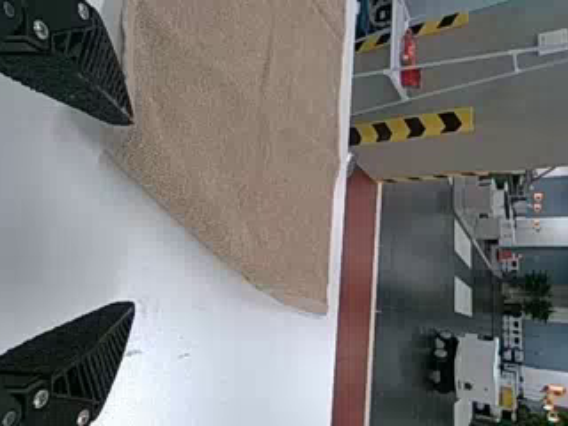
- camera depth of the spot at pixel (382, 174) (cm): 285
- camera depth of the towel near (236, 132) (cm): 35
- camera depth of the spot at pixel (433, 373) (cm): 458
